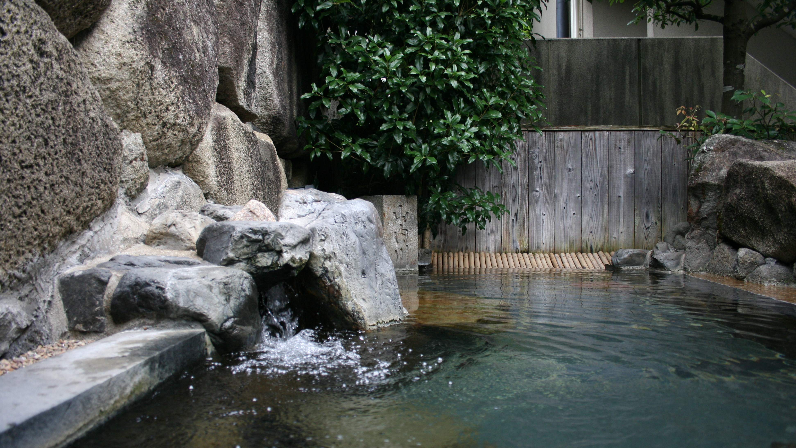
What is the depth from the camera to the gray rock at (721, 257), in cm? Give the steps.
Opposite edges: (725, 242), (719, 275)
True size across the line of sight: about 30.8 cm
Apparent size = sqrt((725 - 719)^2 + (275 - 242)^2) = 34 px
Focal length: about 530 px
Distance from the camera = focal length * true size / apparent size = 530 * 30.8 / 34 = 480.1 cm
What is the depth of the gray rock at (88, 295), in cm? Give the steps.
Opposite edges: (90, 268), (90, 331)
True size across the line of sight: about 23.4 cm
Apparent size = 331 - 268 = 63 px
Distance from the camera = focal length * true size / apparent size = 530 * 23.4 / 63 = 196.9 cm
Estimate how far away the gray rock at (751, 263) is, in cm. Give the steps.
Opposite edges: (743, 247), (743, 279)
True size across the line of sight: about 27.2 cm
Apparent size = 279 - 247 = 32 px
Distance from the camera = focal length * true size / apparent size = 530 * 27.2 / 32 = 450.5 cm
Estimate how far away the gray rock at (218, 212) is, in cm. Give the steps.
Opposite edges: (200, 207), (240, 210)
True size across the line of sight: about 22.8 cm
Apparent size = sqrt((240 - 200)^2 + (210 - 207)^2) = 40 px
Distance from the camera = focal length * true size / apparent size = 530 * 22.8 / 40 = 302.1 cm
